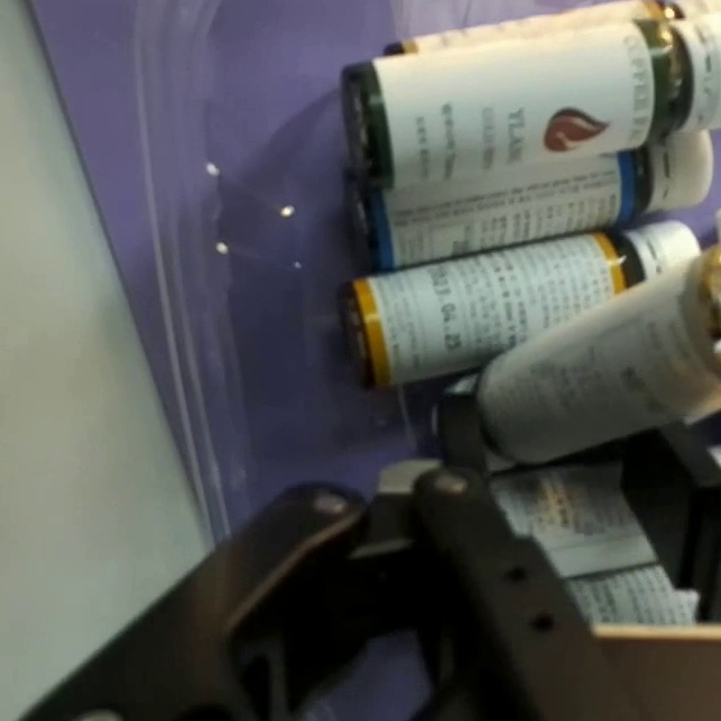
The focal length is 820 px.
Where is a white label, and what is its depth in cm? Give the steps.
Pixel: (501, 104)
Edge pixels: (387, 124), (653, 84)
Apparent span = sqrt((653 - 387)^2 + (124 - 84)^2) = 269 px
Physical span ≈ 5.0 cm
Distance = focal length * physical span / apparent span = 820 * 5.0 / 269 = 15.2 cm
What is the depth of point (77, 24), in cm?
18.1
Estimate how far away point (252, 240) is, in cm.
18.6
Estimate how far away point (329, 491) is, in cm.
12.0
